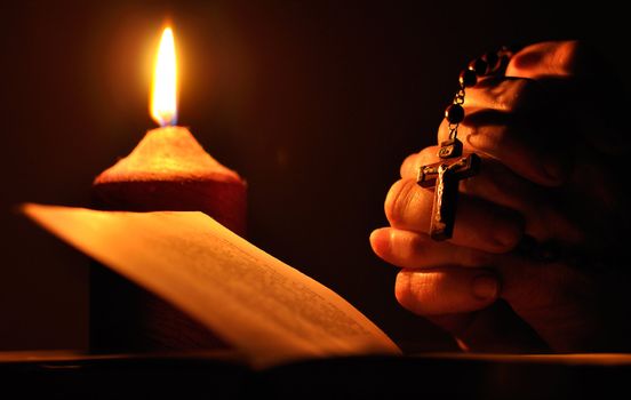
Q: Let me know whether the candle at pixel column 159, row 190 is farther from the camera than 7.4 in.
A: yes
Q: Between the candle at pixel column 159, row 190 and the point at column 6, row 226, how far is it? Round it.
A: 9 in
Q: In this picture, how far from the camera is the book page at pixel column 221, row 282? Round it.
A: 13 in
